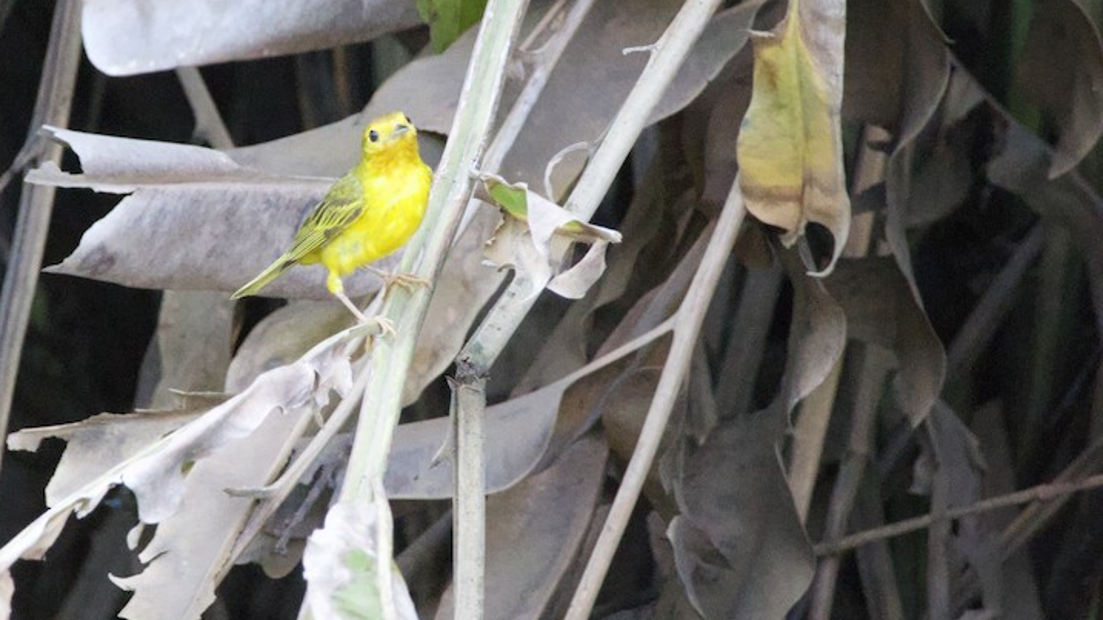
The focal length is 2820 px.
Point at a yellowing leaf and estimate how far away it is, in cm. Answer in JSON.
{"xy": [800, 103], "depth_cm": 101.7}
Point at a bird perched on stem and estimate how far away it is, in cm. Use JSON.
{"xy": [362, 211], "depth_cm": 114.0}
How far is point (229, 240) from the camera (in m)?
1.106
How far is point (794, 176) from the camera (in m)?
1.032
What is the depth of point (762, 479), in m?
1.163
